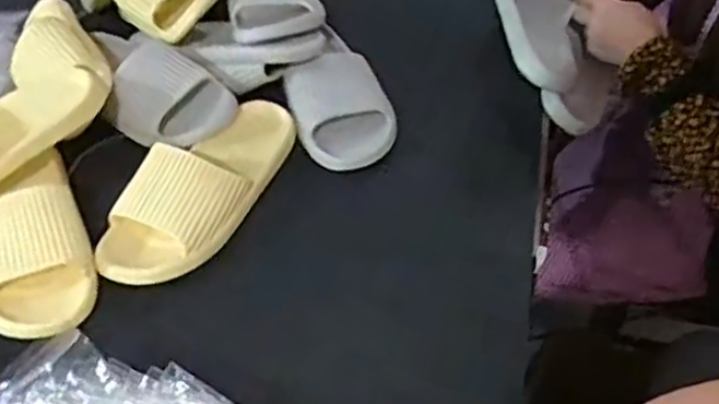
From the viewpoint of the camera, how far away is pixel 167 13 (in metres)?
0.88

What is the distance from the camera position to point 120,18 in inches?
38.22

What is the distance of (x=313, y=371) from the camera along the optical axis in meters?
0.83

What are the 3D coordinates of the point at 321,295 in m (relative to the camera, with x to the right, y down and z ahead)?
(-0.042, 0.105, 0.853)

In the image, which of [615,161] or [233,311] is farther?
[615,161]

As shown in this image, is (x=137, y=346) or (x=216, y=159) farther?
(x=216, y=159)

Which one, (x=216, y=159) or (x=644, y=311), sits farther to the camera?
(x=644, y=311)

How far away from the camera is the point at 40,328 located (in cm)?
68.6

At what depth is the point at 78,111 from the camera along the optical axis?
0.78 m

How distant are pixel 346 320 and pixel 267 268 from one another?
0.11 m

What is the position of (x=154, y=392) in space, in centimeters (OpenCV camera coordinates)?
(-15.1, 14.0, 56.4)

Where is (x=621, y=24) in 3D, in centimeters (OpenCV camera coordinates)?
(33.3, -22.6, 93.2)

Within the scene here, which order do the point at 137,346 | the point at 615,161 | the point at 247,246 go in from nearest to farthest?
the point at 137,346 → the point at 247,246 → the point at 615,161

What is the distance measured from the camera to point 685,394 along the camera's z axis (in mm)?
394

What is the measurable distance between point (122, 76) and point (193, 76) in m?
0.08

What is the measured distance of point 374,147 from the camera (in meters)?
0.84

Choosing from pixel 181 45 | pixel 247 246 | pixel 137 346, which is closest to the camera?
pixel 137 346

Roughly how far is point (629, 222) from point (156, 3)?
711mm

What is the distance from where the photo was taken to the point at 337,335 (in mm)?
846

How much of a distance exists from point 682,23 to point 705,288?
1.297 ft

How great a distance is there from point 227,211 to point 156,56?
218 mm

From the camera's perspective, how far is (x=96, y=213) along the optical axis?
2.719 feet

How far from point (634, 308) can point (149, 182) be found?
741 millimetres
